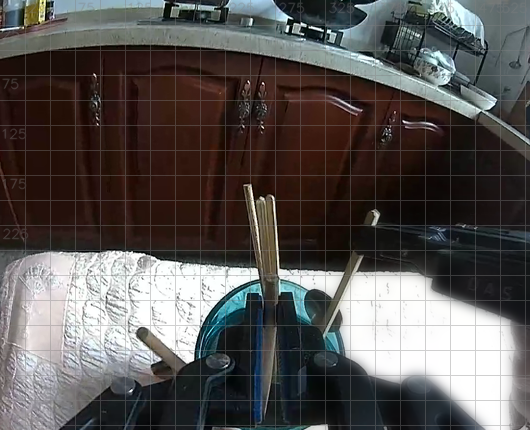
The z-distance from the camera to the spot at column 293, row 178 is 93.3 centimetres.
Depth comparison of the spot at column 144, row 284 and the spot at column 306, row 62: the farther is the spot at column 306, row 62.
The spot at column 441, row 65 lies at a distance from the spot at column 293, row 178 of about 86.1 centimetres.
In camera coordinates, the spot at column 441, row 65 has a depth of 102.4 centimetres.
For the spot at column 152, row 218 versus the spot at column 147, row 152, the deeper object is the spot at column 152, row 218.
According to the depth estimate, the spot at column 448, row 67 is 103.1 centimetres from the camera.
